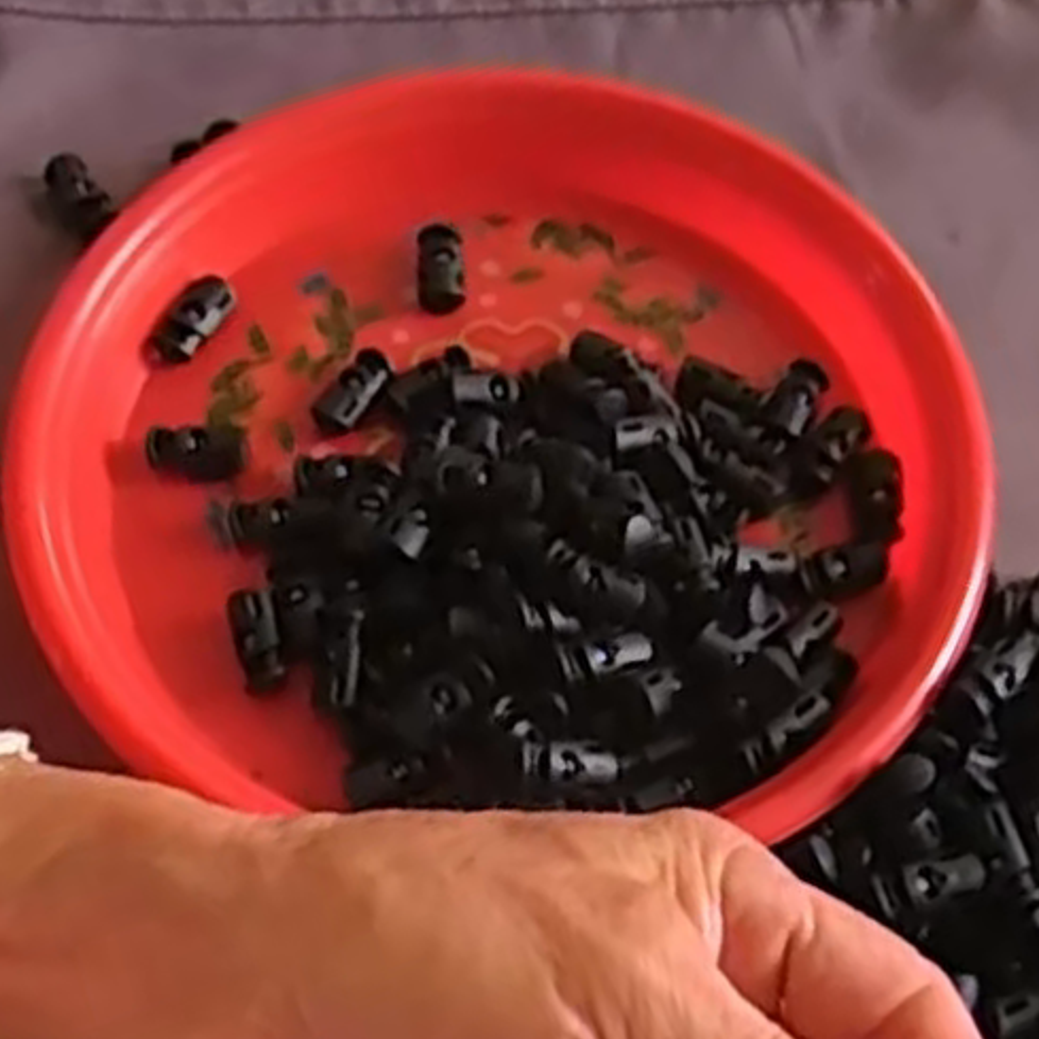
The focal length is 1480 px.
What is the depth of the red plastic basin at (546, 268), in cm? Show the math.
Opposite edges: (2, 464), (997, 471)
Real size ≈ 27.5 cm
Size in pixels = √((997 − 2)² + (471 − 464)²) = 995 px
Distance from the camera = focal length × real size ÷ size in pixels = 1480 × 27.5 ÷ 995 = 40.9 cm
